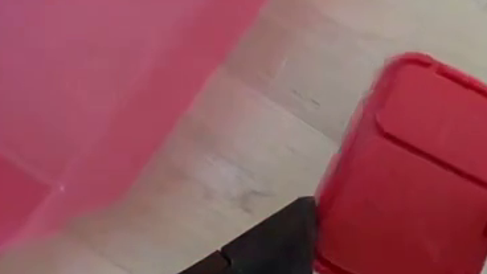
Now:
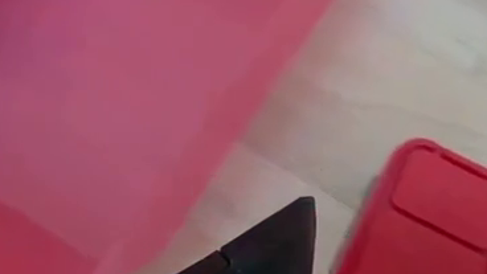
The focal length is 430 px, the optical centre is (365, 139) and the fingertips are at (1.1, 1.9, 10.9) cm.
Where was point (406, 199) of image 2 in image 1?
[395, 121]
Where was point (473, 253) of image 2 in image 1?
[477, 188]
